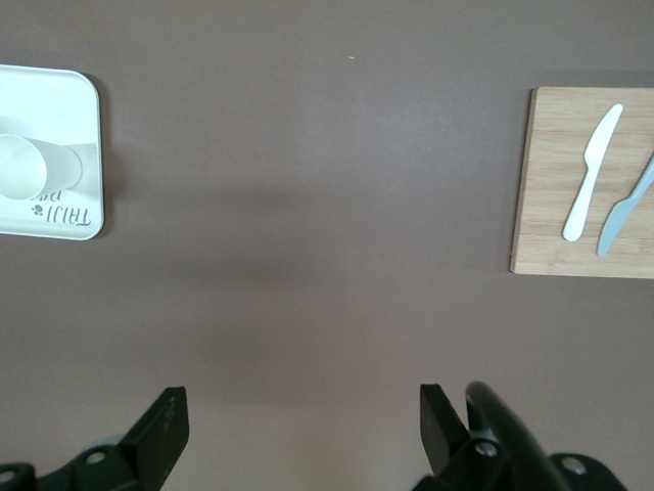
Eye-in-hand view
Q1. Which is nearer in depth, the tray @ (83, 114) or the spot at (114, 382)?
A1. tray @ (83, 114)

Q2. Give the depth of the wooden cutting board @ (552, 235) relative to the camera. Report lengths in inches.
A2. 20.3

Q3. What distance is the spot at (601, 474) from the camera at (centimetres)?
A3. 9.2

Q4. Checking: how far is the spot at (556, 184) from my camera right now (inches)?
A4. 19.8

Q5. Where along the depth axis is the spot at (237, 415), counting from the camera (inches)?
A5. 24.0

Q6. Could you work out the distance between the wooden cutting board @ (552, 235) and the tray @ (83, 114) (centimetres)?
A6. 63.7

